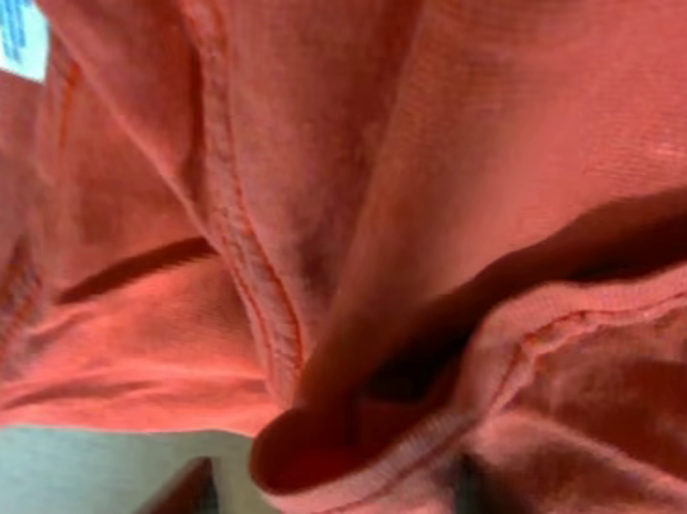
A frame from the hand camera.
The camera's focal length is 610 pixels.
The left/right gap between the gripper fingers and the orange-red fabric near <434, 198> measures 0.011 metres to the right.
